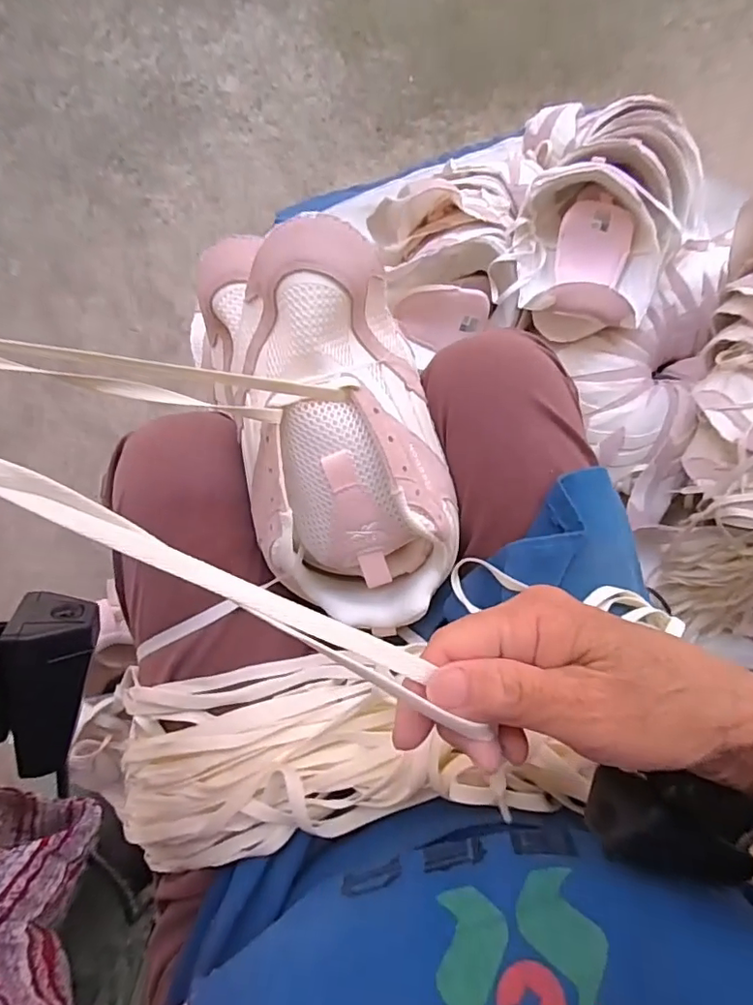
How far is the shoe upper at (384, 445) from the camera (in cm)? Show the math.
Endpoints: (276, 226), (392, 630)
Real size ≈ 25.2 cm
Apparent size = sqrt((392 - 276)^2 + (630 - 226)^2) = 420 px
Focal length ≈ 540 px
Distance from the camera = focal length * real size / apparent size = 540 * 25.2 / 420 = 32.4 cm
